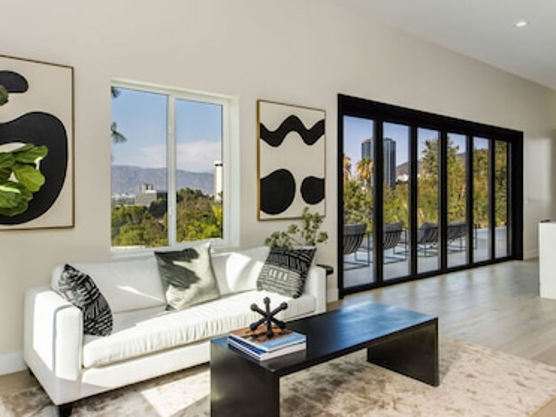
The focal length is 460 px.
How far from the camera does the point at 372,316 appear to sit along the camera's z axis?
3.07m

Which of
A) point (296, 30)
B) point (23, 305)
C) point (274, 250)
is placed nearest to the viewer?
point (23, 305)

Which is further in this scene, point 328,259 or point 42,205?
point 328,259

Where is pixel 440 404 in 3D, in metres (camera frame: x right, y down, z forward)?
(0.97, 1.17, 2.69)

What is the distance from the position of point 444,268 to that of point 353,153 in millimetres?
2551

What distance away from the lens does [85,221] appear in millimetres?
3658

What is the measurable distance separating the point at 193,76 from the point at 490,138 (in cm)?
561

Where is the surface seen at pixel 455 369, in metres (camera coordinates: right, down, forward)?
(1.26, 1.14, 3.18)

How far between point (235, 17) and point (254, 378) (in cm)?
349

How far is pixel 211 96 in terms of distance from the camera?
4422 mm

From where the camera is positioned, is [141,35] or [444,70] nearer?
[141,35]

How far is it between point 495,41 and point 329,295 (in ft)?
14.0

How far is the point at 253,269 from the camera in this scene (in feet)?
13.1

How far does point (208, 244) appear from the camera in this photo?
382cm

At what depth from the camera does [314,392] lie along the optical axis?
9.50ft

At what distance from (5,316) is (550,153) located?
9.32m

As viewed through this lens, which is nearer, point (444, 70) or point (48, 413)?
point (48, 413)

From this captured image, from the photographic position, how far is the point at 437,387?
290 centimetres

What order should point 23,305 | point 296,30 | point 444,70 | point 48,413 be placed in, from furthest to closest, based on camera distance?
1. point 444,70
2. point 296,30
3. point 23,305
4. point 48,413

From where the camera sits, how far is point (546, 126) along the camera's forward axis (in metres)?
8.65

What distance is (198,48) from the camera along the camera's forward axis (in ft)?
13.8

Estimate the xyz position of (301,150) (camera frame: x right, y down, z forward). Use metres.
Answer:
(0.26, -0.64, 4.97)

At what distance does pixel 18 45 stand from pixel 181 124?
143 cm
